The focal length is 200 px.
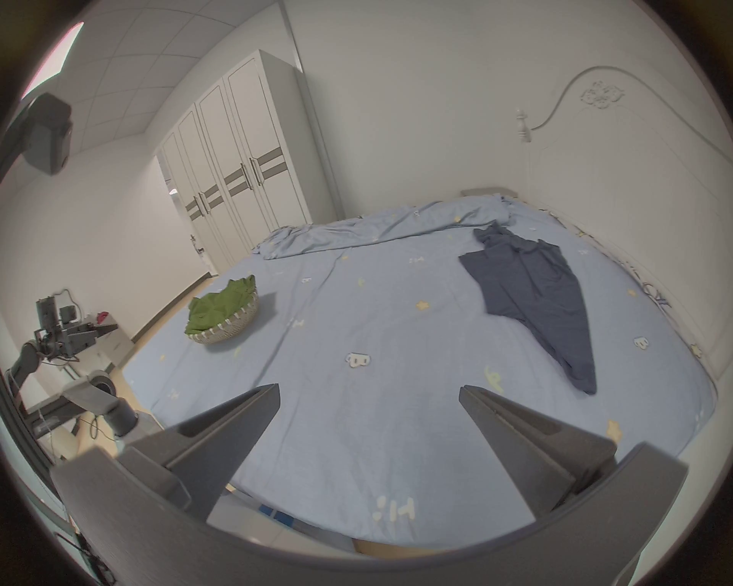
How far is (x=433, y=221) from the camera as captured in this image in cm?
83.8

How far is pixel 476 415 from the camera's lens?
0.075m

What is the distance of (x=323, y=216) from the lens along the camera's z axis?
5.449 feet

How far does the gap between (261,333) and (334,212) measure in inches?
64.04

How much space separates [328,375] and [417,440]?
0.193 meters

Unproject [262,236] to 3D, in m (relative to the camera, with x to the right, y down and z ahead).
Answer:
(-0.975, -0.522, 1.670)

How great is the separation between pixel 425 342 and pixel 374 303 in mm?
185

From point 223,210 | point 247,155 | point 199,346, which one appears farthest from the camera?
point 223,210

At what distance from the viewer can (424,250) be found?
2.304ft

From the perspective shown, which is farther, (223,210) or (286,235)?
(223,210)

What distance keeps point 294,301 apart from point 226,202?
1656 millimetres

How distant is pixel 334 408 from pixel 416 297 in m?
0.319

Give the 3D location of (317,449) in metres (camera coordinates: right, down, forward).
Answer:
(-0.073, 0.230, 0.238)

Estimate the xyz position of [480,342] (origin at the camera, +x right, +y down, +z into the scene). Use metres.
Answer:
(0.211, 0.091, 0.329)

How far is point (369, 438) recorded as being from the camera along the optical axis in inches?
9.55

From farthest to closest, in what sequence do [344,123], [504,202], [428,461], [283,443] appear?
[344,123], [504,202], [283,443], [428,461]

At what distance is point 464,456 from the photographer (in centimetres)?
19.0

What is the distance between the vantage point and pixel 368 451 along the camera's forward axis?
0.742ft

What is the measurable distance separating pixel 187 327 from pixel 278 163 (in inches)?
52.31

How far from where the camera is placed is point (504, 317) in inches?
14.11

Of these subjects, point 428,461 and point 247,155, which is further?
point 247,155

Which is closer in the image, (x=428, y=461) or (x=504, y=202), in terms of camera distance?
(x=428, y=461)

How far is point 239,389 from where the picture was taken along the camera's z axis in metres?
0.356
